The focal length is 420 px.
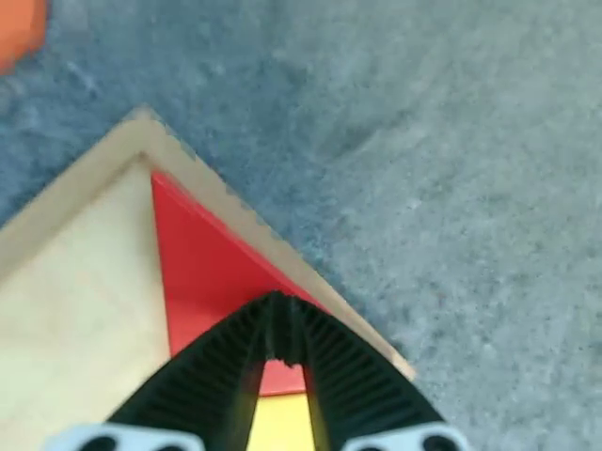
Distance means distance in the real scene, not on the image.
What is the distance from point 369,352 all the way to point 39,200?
0.316 ft

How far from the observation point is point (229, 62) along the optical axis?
0.135 metres

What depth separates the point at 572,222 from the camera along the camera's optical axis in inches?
6.38

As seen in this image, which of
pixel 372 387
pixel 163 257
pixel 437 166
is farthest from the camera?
pixel 437 166

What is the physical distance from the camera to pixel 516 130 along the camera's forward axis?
0.157 meters

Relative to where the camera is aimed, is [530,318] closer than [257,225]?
No

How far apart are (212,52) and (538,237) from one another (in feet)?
0.435

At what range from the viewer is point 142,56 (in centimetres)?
12.9

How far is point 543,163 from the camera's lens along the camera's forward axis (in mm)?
159

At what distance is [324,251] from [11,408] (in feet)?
0.336

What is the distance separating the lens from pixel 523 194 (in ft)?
0.517

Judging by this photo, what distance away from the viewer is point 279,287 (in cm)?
12.7

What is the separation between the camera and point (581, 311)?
16.3 cm

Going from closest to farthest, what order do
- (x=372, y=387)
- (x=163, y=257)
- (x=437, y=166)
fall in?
1. (x=372, y=387)
2. (x=163, y=257)
3. (x=437, y=166)

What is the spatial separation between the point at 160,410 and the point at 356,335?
0.156ft

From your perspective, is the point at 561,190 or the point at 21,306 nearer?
the point at 21,306

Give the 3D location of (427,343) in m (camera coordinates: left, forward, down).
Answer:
(-0.041, 0.150, 0.042)

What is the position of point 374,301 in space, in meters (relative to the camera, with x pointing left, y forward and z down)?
(-0.022, 0.146, 0.026)

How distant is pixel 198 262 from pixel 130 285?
2.4 cm

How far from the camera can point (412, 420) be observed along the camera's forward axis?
0.080 meters

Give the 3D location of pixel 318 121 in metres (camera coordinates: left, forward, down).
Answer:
(-0.002, 0.141, -0.035)

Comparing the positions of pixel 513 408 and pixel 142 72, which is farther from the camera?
pixel 513 408
